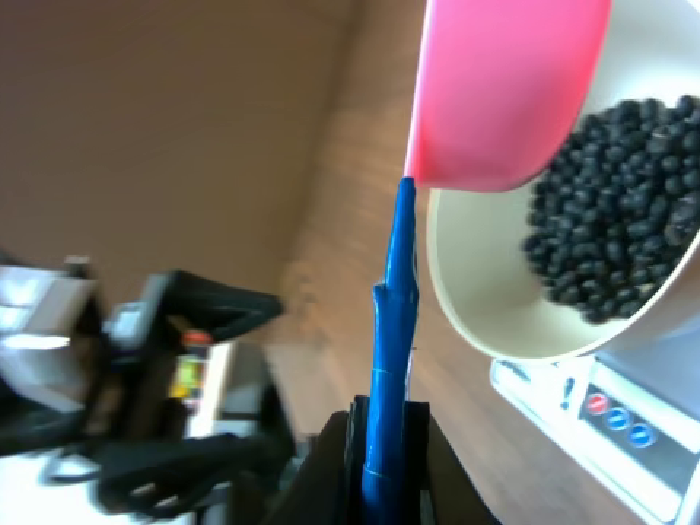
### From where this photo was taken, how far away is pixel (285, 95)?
approx. 902mm

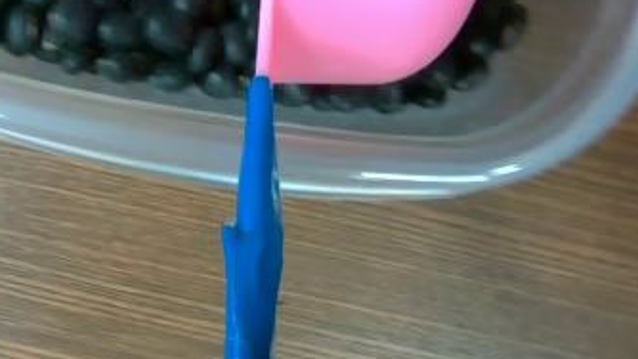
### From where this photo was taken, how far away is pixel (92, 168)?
approx. 176mm

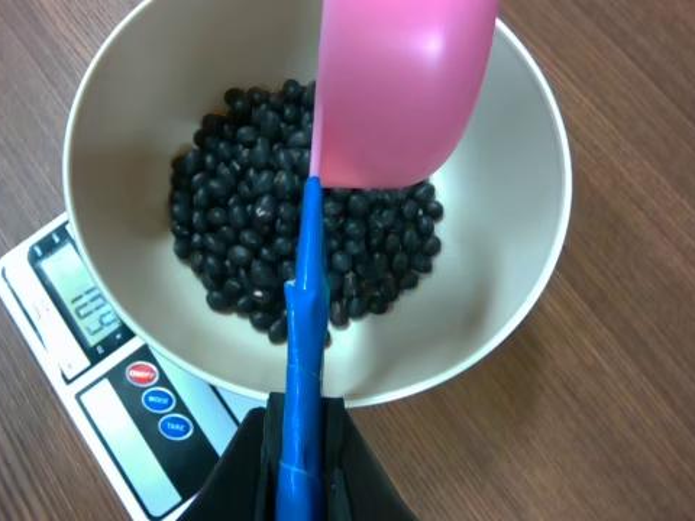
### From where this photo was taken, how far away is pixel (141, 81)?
approx. 171mm

